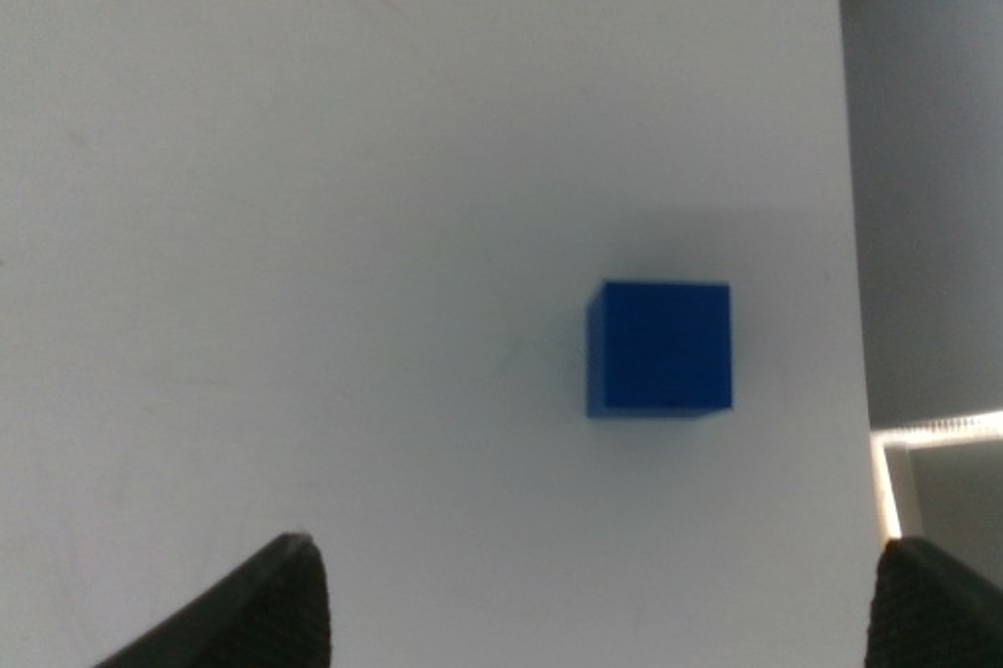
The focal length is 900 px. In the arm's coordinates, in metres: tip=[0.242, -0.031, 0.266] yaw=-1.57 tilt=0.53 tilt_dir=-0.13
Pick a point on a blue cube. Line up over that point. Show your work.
Blue cube: at (658, 346)
Going straight down, the gripper lands at: (523, 541)
Error right in the picture ~ 0.047 m
Error up in the picture ~ 0.072 m
Picture right, in the arm's axes = (cos(yaw), sin(yaw)) = (cos(-1.57), sin(-1.57)) = (0.001, -1.000)
Picture up, in the arm's axes = (-sin(yaw), cos(yaw)) = (1.000, 0.001)
Move = error right * picture right + error up * picture up = 0.047 * (0.001, -1.000) + 0.072 * (1.000, 0.001) = (0.072, -0.047) m
Target = tip + move = (0.242, -0.031) + (0.072, -0.047) = (0.314, -0.078) m
Distance to move = sqrt(0.072**2 + (-0.047)**2) = 0.086 m
Lined up before the move (within 0.02 m)? 0.086 >= 0.02, so no
